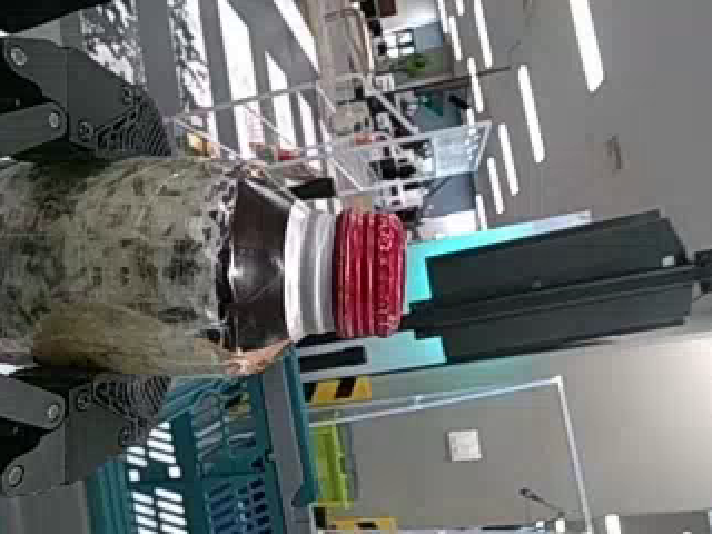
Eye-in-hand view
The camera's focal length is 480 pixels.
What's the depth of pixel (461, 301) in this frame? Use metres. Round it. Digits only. 1.42
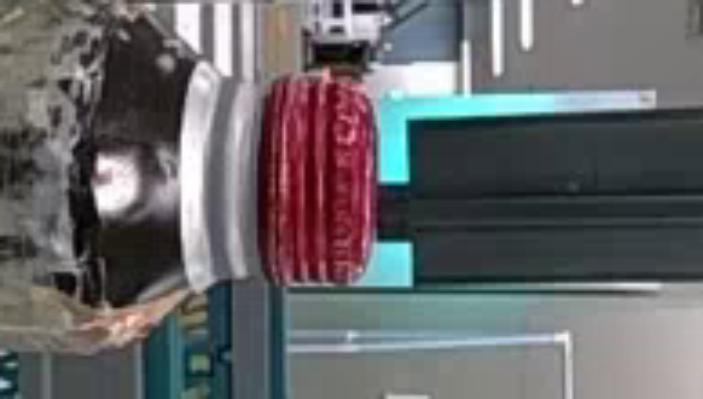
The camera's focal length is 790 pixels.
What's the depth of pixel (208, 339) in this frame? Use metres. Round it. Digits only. 0.59
